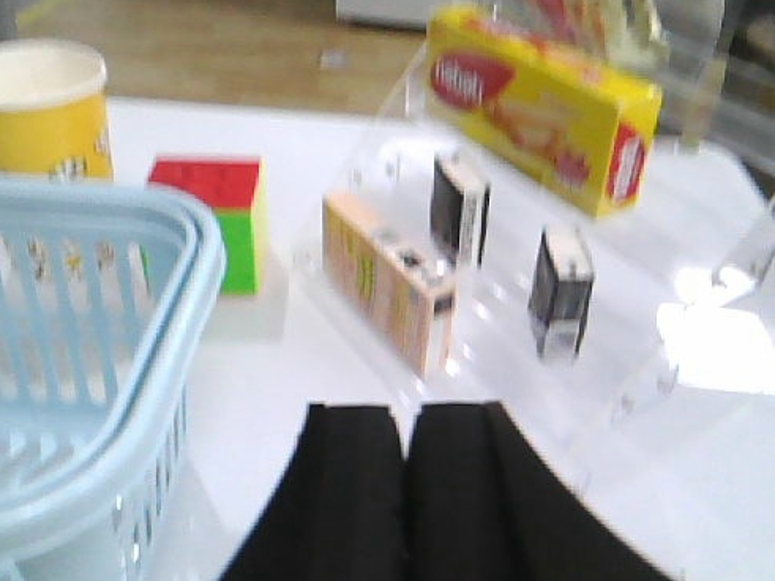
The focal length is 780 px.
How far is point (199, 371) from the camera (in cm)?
57.6
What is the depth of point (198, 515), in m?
0.476
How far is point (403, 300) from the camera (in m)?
0.558
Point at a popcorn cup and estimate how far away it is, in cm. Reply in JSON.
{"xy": [26, 97], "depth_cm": 57.7}
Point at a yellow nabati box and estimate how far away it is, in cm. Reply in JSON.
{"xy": [570, 119], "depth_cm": 48.7}
